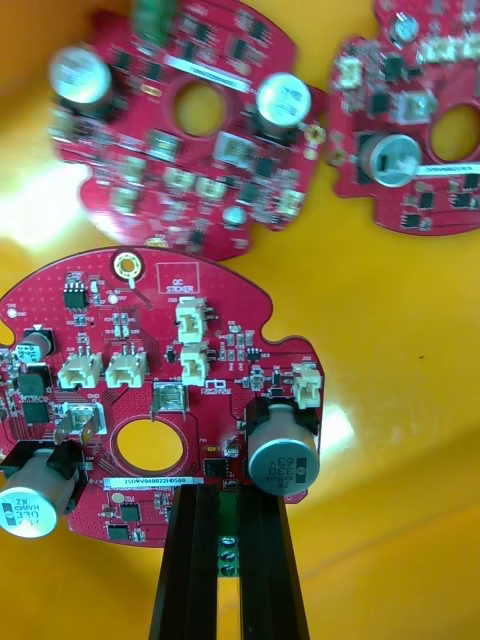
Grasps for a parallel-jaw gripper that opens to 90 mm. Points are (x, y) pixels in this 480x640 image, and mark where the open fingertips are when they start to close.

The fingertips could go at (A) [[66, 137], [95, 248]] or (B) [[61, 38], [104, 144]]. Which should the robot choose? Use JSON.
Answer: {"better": "B", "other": "misses"}

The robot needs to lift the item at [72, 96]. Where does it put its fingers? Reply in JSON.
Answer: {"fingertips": [[62, 31], [97, 150]]}

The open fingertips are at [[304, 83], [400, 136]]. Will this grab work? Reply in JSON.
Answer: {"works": false, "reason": "finger_hits_object"}

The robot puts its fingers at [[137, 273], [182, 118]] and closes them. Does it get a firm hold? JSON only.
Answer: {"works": false, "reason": "misses"}

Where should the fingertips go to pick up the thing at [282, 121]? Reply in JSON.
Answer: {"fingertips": [[227, 85], [325, 142]]}

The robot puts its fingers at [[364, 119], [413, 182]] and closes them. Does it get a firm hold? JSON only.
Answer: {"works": true}

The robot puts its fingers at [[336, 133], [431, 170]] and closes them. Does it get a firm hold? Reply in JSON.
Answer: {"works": true}

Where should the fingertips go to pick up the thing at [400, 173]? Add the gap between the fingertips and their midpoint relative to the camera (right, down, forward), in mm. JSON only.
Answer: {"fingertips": [[355, 205], [413, 97]], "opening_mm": 39, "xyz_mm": [54, -55, 138]}

